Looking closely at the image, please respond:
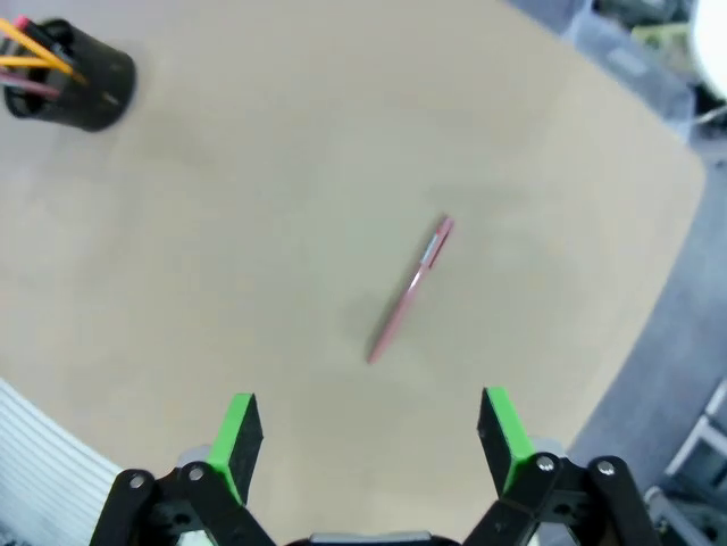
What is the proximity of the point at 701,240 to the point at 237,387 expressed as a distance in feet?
6.070

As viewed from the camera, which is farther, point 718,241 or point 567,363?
point 718,241

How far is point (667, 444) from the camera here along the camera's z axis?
1517 millimetres

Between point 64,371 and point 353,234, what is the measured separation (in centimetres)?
34.0

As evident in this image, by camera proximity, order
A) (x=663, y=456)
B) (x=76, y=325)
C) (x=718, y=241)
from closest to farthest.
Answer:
1. (x=76, y=325)
2. (x=718, y=241)
3. (x=663, y=456)

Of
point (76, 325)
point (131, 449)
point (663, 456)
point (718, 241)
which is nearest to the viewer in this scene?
point (76, 325)

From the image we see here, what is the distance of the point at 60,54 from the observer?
233mm

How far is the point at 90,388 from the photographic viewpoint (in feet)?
1.166

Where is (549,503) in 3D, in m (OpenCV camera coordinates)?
(0.051, 0.061, 0.096)

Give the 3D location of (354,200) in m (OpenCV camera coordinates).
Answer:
(-0.008, -0.067, 0.327)

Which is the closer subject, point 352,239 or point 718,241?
point 352,239

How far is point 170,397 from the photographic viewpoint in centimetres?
35.8

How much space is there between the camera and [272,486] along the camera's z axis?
0.378 m

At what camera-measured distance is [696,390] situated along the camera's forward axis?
1.468m

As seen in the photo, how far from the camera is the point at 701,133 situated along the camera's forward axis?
48.87 inches

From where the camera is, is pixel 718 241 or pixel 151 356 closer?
pixel 151 356

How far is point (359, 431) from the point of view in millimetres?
366

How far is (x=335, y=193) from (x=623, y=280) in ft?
0.917

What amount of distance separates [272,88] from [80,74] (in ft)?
0.520

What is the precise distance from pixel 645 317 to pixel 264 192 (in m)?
0.382

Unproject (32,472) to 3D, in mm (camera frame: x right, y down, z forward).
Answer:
(-627, 353, 534)

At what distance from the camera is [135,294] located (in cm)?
33.7

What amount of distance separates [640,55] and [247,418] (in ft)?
5.077
